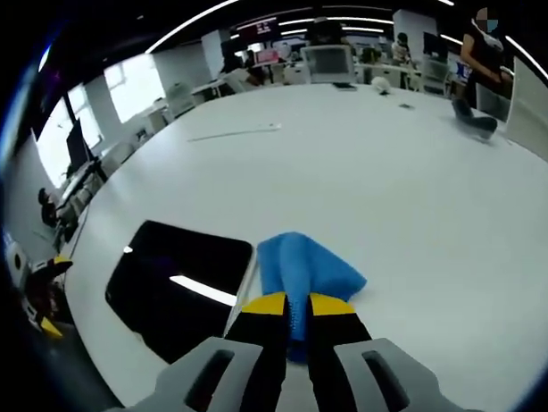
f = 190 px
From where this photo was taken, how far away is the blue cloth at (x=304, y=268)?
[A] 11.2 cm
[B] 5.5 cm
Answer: A
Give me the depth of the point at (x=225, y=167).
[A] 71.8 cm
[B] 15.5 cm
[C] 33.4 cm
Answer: C
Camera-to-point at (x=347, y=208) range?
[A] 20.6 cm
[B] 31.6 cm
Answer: A
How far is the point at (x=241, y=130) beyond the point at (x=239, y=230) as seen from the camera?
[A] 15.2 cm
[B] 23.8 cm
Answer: B
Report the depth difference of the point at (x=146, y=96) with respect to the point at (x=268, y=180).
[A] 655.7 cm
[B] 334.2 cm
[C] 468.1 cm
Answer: B
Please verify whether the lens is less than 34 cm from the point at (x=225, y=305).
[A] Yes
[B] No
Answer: A
